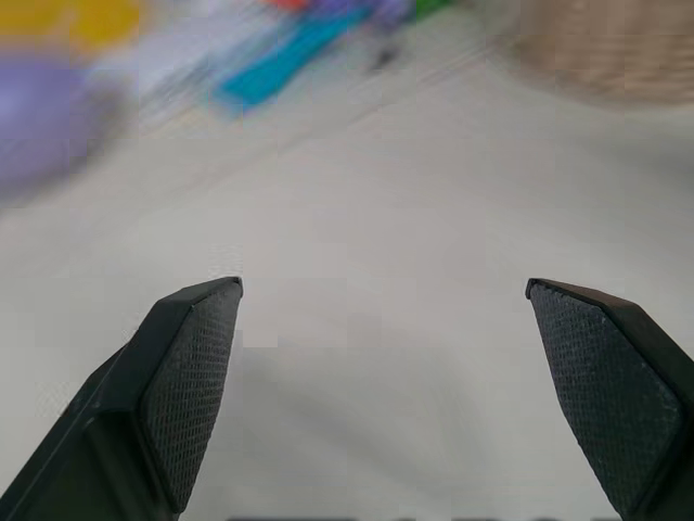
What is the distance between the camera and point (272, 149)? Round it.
28 cm.
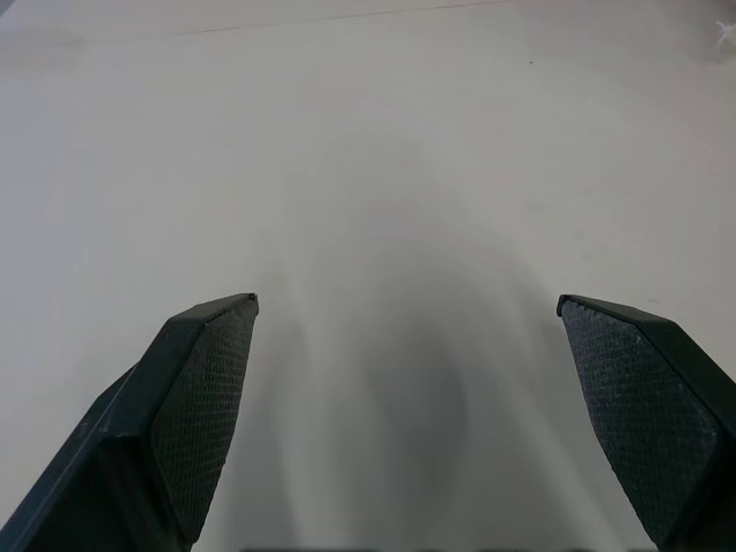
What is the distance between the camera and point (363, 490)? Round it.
10 cm.
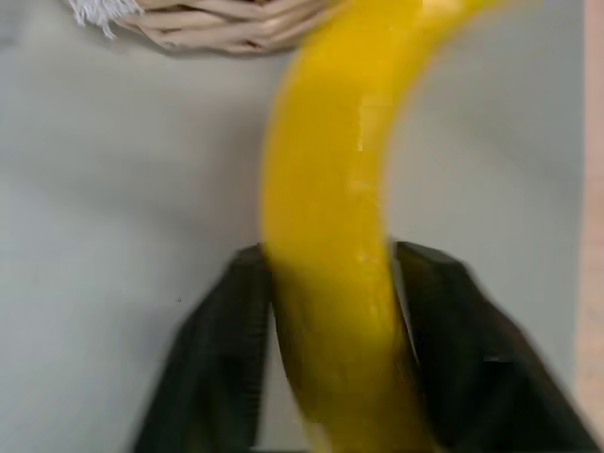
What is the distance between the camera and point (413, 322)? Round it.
8 cm.
